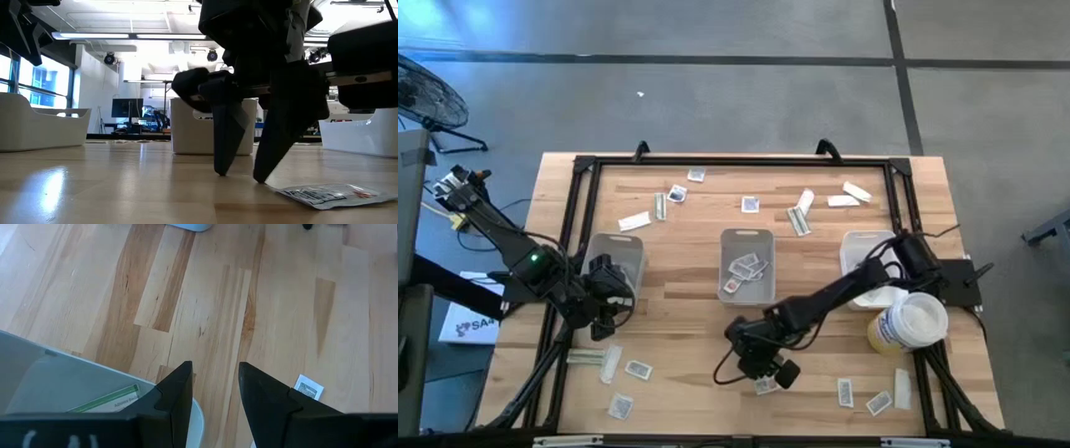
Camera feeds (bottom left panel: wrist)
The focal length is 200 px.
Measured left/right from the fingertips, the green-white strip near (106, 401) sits 11.0 centimeters to the left.
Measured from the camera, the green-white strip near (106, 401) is 21.3 centimeters away.
